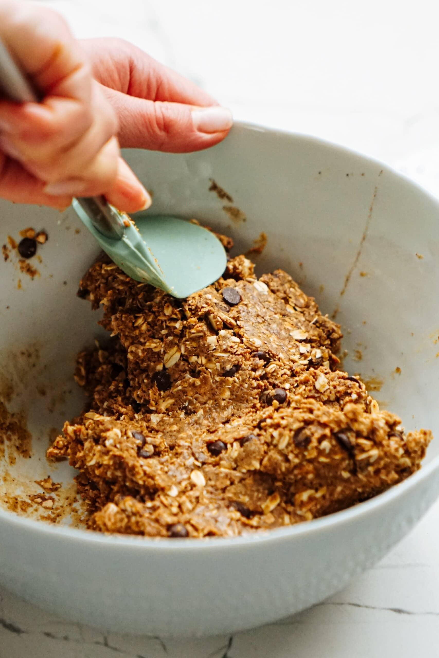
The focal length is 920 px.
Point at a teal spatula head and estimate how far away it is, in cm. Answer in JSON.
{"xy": [164, 252], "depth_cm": 46.2}
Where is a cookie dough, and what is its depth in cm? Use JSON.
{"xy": [224, 410], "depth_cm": 41.6}
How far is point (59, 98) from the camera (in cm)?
32.6
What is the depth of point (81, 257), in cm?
48.3
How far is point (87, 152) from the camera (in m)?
0.331
